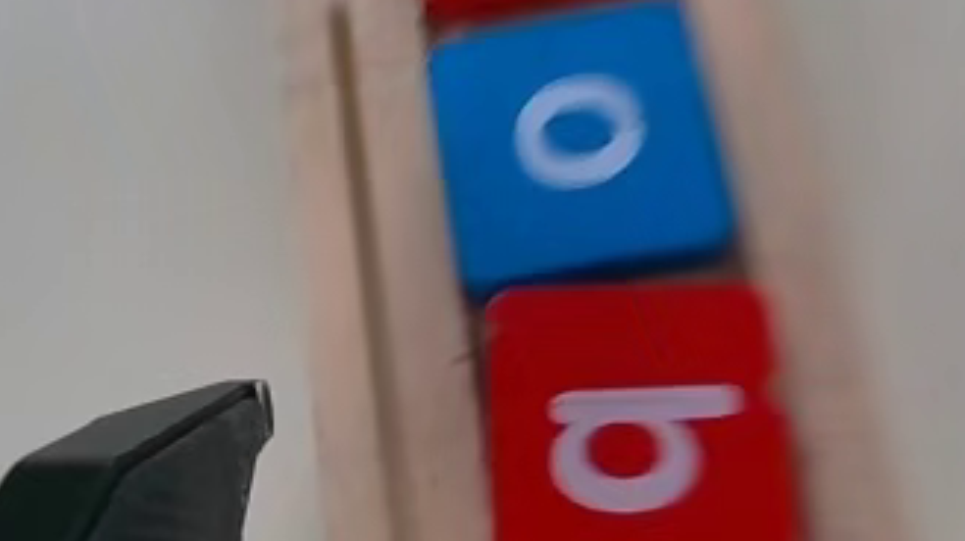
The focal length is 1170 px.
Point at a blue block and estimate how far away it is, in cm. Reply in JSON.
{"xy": [578, 142], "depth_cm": 12.6}
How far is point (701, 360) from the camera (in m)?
0.112
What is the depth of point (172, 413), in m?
0.091
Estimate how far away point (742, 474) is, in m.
0.109
